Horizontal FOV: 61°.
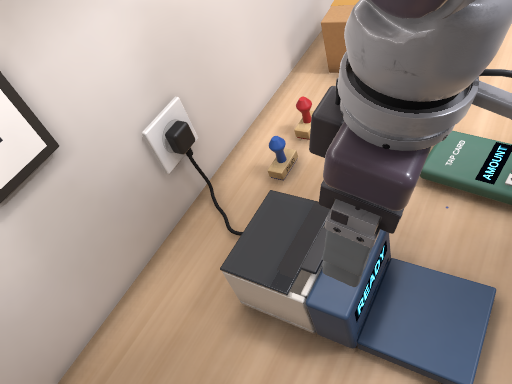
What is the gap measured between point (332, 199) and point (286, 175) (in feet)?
1.487

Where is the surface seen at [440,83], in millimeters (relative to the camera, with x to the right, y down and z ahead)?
(80, -47, 188)

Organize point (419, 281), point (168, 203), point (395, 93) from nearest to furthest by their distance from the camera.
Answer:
point (395, 93), point (419, 281), point (168, 203)

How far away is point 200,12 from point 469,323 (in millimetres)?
549

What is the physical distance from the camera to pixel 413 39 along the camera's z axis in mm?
173

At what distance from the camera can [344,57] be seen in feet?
0.766

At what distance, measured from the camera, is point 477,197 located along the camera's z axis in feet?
1.947

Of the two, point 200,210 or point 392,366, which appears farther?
point 200,210

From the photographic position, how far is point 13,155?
1.471ft

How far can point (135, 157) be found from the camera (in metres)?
0.607

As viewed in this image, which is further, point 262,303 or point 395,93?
point 262,303

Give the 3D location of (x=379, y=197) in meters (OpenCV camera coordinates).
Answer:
(0.067, 0.003, 0.237)

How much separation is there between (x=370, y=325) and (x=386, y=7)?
400mm

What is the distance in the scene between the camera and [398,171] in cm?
22.2

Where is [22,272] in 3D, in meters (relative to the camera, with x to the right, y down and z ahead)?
(-0.268, 0.092, 0.500)

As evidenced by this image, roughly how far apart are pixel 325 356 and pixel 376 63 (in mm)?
402

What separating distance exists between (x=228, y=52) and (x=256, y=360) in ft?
1.594

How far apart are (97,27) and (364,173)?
0.419 m

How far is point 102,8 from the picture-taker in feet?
1.688

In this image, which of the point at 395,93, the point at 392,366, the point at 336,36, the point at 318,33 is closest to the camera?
the point at 395,93

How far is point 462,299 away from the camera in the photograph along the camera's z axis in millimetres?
488

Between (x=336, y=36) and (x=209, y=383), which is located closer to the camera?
(x=209, y=383)

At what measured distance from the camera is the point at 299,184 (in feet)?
2.288
